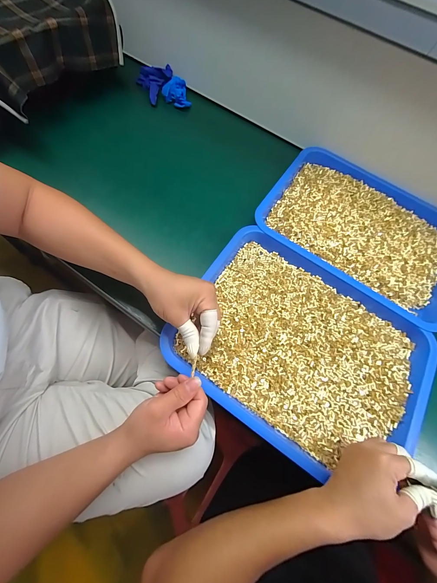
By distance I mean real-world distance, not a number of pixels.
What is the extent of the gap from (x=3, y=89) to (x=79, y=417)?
1.867 feet

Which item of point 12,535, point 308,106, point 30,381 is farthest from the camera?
point 308,106

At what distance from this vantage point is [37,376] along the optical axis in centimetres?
37.9

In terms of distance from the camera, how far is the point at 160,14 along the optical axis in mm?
519

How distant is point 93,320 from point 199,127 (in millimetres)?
543

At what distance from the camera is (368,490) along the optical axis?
28.3 cm

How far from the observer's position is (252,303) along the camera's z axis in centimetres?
43.6

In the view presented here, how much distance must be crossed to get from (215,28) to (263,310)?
596 mm

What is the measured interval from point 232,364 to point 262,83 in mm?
630

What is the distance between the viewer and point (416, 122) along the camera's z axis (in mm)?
587

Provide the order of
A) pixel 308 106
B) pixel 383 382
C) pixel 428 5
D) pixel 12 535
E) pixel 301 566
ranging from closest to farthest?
pixel 12 535 → pixel 383 382 → pixel 301 566 → pixel 308 106 → pixel 428 5

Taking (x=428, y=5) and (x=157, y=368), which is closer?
(x=157, y=368)

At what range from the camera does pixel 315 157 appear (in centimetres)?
57.2

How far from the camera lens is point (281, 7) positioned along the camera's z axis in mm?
415

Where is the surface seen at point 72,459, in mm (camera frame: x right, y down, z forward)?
(-185, 210, 304)

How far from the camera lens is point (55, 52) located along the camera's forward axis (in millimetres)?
421

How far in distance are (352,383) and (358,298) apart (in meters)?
0.147

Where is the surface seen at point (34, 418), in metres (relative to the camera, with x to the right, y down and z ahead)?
(-0.279, 0.190, 0.357)

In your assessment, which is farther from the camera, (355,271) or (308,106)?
(308,106)

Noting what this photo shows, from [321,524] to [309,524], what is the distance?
0.013 metres

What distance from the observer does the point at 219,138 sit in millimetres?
605

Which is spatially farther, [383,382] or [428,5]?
[428,5]

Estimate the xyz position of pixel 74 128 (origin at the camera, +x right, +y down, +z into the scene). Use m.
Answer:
(-0.335, -0.378, 0.520)
